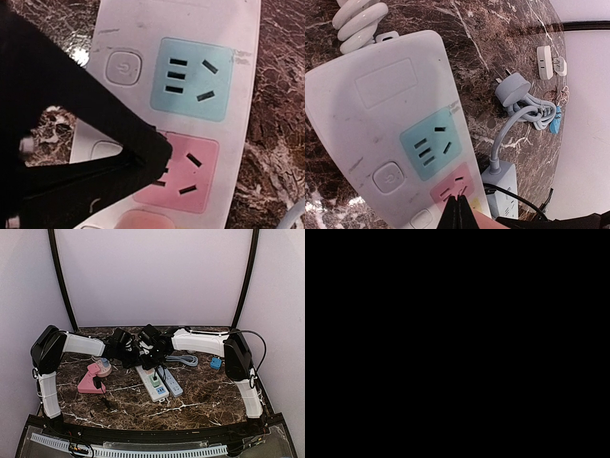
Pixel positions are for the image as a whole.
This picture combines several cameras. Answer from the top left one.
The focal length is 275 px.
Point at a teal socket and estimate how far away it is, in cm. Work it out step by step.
Position in the image: (192, 78)
Edges: (154, 73), (230, 86)
Size in pixels = √((230 - 154)² + (86 - 73)²) = 77 px
Actual size ≈ 3.4 cm
Depth = focal length × actual size / size in pixels = 275 × 3.4 / 77 = 12.1 cm
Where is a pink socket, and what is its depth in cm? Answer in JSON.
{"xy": [186, 171], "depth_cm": 11.8}
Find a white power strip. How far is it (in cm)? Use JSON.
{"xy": [198, 11], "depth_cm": 11.6}
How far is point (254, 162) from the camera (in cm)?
14.2
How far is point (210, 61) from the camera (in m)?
0.115
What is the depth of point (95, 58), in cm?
12.4
